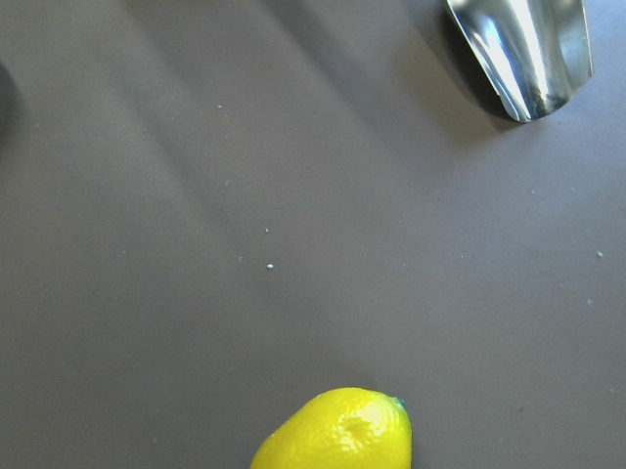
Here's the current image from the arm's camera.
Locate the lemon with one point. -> (337, 432)
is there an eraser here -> No.
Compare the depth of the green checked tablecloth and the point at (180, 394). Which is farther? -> I can't tell, because I don't see any green checked tablecloth.
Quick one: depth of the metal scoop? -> 30.5cm.
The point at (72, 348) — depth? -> 27.2cm.
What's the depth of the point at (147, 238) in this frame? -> 29.1cm.
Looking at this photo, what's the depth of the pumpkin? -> I don't see the pumpkin anywhere in the frame.
